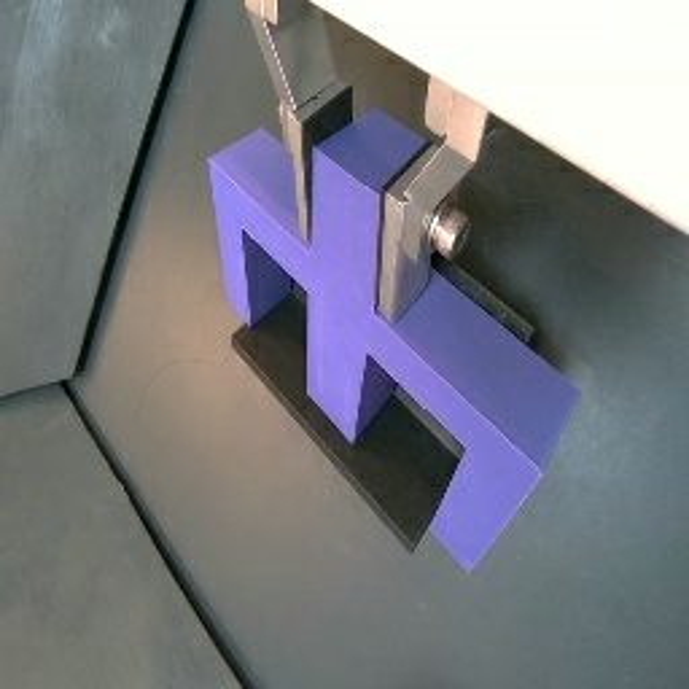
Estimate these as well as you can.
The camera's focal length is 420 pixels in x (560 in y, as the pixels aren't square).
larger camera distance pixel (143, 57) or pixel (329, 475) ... Pixel (143, 57)
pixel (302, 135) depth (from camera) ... 5.1 inches
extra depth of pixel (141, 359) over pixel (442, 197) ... 8.0 inches
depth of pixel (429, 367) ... 5.2 inches
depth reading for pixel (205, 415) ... 11.1 inches
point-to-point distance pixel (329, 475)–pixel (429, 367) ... 4.8 inches
